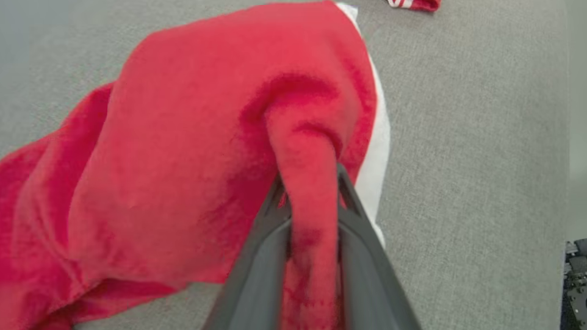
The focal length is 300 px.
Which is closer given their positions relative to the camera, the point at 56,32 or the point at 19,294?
the point at 19,294

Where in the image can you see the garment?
[205, 147]

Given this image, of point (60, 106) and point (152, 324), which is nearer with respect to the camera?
point (152, 324)

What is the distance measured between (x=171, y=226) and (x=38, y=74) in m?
0.241

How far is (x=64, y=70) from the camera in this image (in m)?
0.253

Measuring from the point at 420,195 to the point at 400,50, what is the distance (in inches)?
5.33

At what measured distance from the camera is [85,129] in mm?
153

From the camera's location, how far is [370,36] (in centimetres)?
26.3

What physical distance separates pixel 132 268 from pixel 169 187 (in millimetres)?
55

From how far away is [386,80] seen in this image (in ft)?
0.789

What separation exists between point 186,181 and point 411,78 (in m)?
0.208

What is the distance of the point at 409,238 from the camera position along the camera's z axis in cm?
18.8

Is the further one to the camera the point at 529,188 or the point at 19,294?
the point at 529,188

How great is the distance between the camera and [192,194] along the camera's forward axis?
0.111m

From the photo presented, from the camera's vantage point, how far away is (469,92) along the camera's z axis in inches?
9.67

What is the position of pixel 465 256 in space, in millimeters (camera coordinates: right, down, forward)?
(110, 59, 188)

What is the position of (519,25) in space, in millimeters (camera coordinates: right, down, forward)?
(237, -146, 297)

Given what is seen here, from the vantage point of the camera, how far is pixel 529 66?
272 mm
